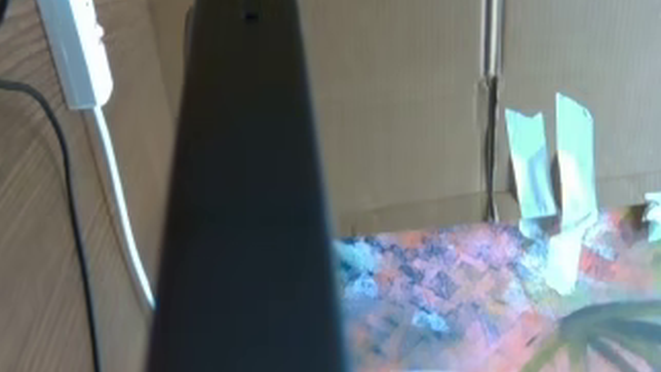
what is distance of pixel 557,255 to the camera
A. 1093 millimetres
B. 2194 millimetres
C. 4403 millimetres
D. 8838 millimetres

A

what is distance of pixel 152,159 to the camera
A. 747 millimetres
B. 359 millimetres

A

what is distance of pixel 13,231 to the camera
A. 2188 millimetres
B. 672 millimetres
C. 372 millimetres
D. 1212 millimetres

C

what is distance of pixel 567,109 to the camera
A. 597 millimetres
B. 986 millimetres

B

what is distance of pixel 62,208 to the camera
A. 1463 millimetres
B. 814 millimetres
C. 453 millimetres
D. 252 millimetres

C

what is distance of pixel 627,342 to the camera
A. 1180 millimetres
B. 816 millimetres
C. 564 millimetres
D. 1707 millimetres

A

